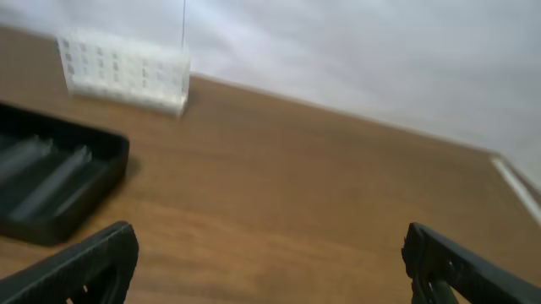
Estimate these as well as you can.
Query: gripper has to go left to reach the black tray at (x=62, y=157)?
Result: yes
